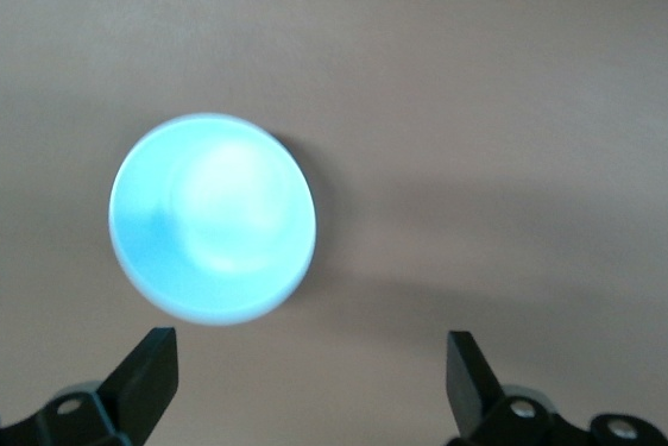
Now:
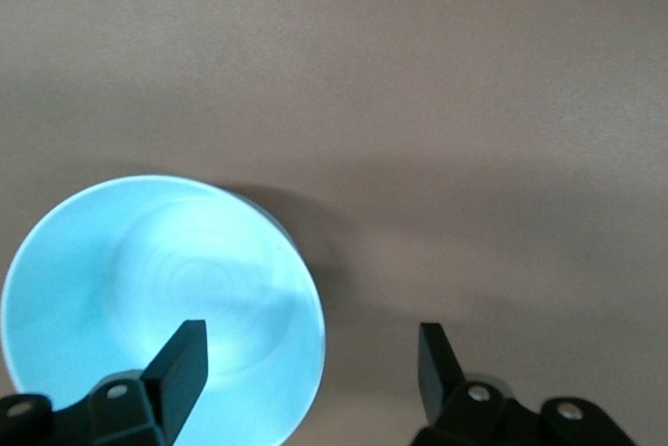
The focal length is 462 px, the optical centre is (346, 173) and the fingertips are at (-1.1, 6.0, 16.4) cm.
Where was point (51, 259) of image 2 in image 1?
[134, 186]
